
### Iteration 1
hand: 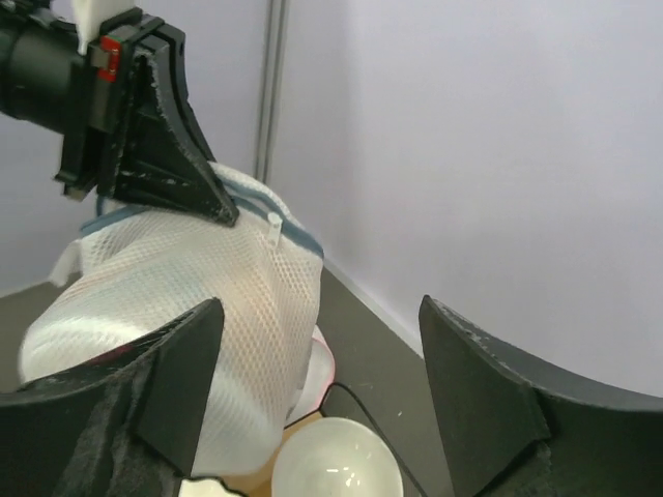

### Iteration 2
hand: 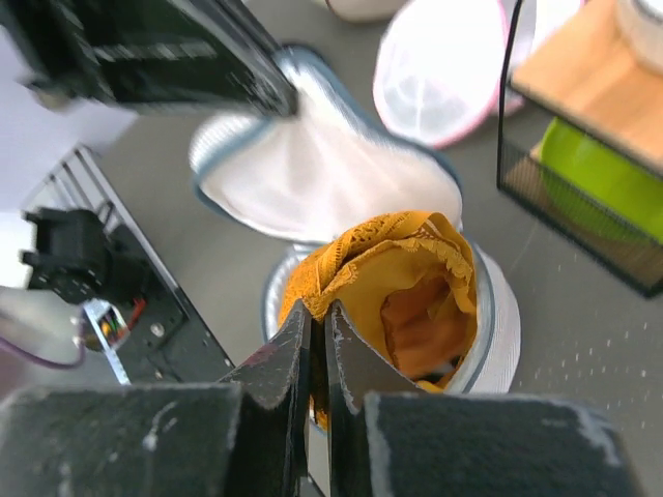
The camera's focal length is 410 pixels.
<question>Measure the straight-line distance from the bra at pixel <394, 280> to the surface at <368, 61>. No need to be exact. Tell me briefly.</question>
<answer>~427 mm</answer>
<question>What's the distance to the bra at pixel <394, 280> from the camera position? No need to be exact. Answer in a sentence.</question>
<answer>I'd estimate 170 mm.</answer>
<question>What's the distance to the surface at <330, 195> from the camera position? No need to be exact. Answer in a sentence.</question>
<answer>It's 212 mm away.</answer>
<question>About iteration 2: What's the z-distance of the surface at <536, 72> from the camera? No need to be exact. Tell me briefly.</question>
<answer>Close to 248 mm.</answer>
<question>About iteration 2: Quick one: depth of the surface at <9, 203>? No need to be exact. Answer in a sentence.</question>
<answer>That's 669 mm.</answer>
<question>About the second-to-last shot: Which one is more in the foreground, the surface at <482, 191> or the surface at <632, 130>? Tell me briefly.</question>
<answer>Should be the surface at <632, 130>.</answer>
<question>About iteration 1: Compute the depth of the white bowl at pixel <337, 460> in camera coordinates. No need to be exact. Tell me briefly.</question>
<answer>Estimated at 390 mm.</answer>
